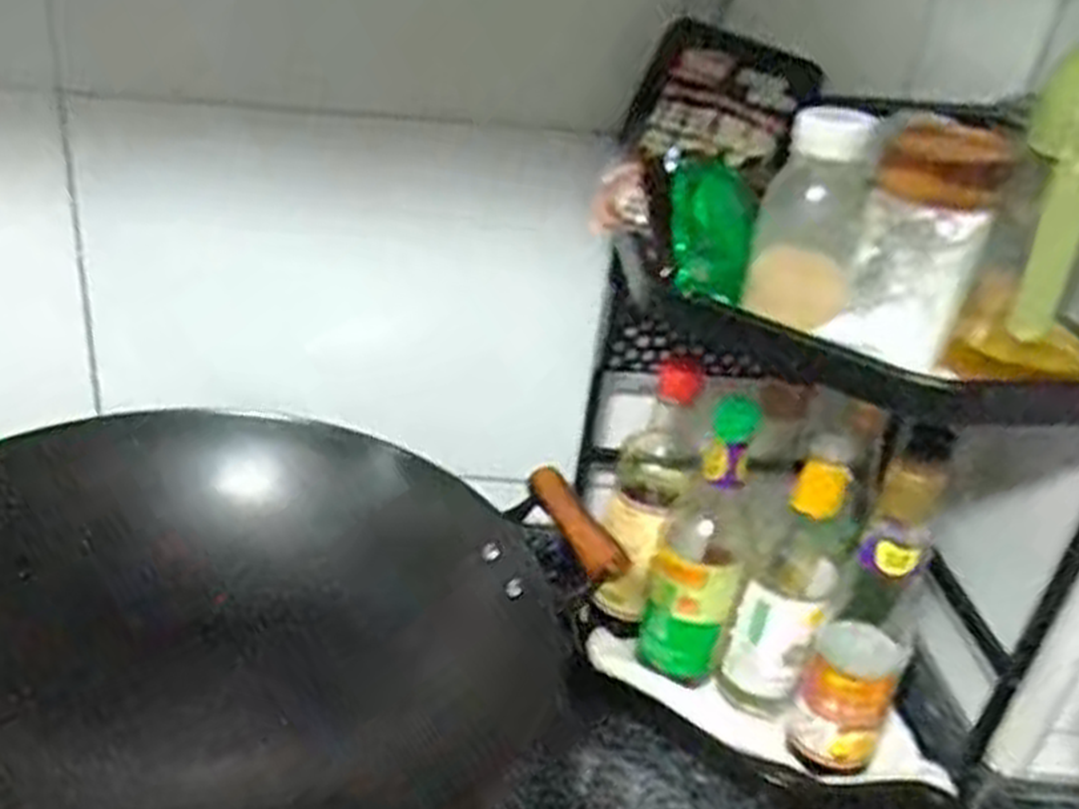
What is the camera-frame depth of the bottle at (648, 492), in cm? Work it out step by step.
Edges: (696, 362), (601, 614)
Physical size parallel to the image plane ≈ 21.8 cm
Size in the image = √((696 − 601)² + (614 − 362)²) = 269 px
Focal length ≈ 1030 px
Depth = focal length × physical size / size in the image = 1030 × 21.8 / 269 = 83.5 cm
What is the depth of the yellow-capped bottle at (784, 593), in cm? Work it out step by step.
Edges: (842, 442), (727, 698)
Physical size parallel to the image plane ≈ 21.4 cm
Size in the image = √((842 − 727)² + (698 − 442)²) = 281 px
Depth = focal length × physical size / size in the image = 1030 × 21.4 / 281 = 78.4 cm
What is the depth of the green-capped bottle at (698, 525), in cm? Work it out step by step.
Edges: (752, 398), (666, 677)
Physical size parallel to the image plane ≈ 22.3 cm
Size in the image = √((752 − 666)² + (677 − 398)²) = 292 px
Depth = focal length × physical size / size in the image = 1030 × 22.3 / 292 = 78.7 cm
